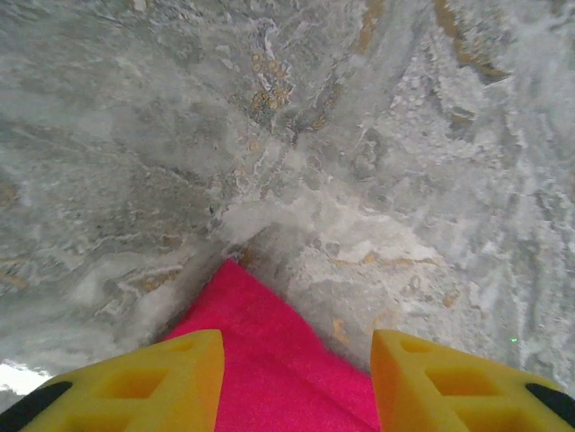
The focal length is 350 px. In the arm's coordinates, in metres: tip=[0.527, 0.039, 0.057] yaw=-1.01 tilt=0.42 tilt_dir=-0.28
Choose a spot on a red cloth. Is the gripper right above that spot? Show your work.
Red cloth: at (286, 384)
Spot straight below the gripper: (270, 306)
Gap right in the picture ≈ 0.005 m
Gap up in the picture ≈ -0.033 m
Picture right, in the arm's axes = (cos(yaw), sin(yaw)) = (cos(-1.01), sin(-1.01)) = (0.532, -0.847)
Picture up, in the arm's axes = (-sin(yaw), cos(yaw)) = (0.847, 0.532)
Move = gap right · picture right + gap up · picture up = 0.005 · (0.532, -0.847) + (-0.033) · (0.847, 0.532) = (-0.025, -0.022) m
New position = tip + move = (0.527, 0.039) + (-0.025, -0.022) = (0.502, 0.017) m
Length of the move = √((-0.025)² + (-0.022)²) = 0.033 m
Lined up (within 0.02 m)? 0.033 ≥ 0.02, so no
